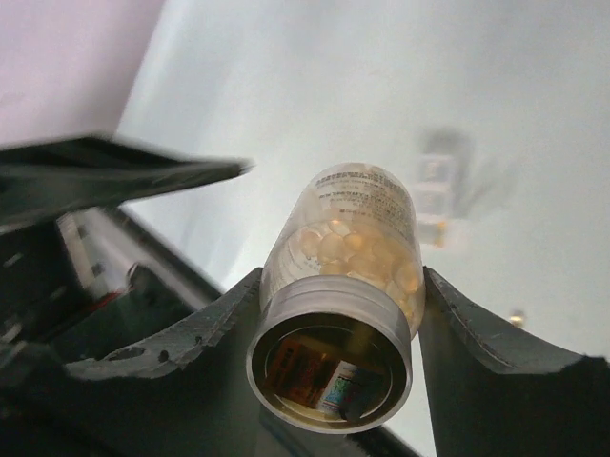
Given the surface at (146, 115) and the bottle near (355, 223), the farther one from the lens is the surface at (146, 115).
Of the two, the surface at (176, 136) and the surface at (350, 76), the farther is the surface at (176, 136).
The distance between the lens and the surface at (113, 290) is 21.3 cm.
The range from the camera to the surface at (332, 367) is 11.3 cm.
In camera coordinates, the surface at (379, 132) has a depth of 41.6 cm.
